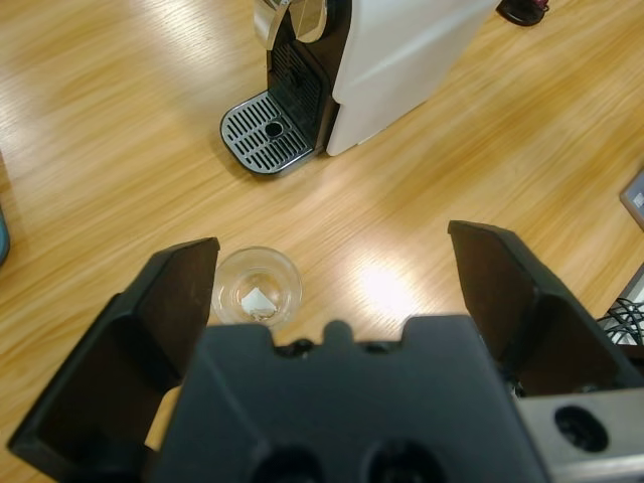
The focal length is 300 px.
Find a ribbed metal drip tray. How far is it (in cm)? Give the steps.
Location: (260, 133)
Endpoints: (238, 106), (285, 167)
Apparent size = sqrt((285 - 238)^2 + (167 - 106)^2) = 77 px
Actual size: about 8.2 cm
Depth = focal length * actual size / apparent size = 300 * 8.2 / 77 = 31.9 cm
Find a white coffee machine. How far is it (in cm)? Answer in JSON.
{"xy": [352, 64], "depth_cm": 21.4}
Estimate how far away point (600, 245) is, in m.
0.416
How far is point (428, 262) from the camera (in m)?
0.358
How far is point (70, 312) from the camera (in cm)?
27.5
